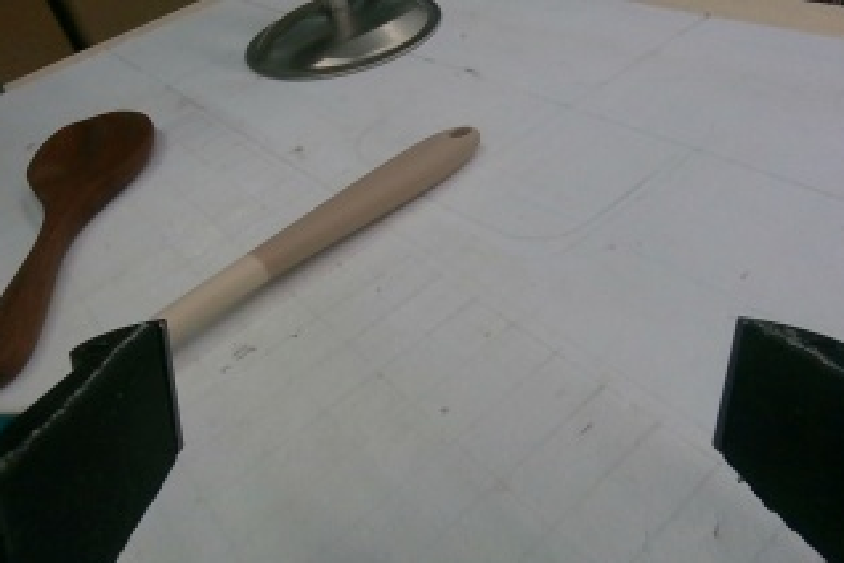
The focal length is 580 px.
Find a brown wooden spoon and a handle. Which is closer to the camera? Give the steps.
Brown wooden spoon: pixel (88, 160), depth: about 33.5 cm
Handle: pixel (6, 335), depth: about 23.7 cm
Depths: 23.7 < 33.5
Closer to the camera: handle
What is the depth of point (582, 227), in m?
0.238
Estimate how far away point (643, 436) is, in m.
0.170
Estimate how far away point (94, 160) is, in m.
0.333
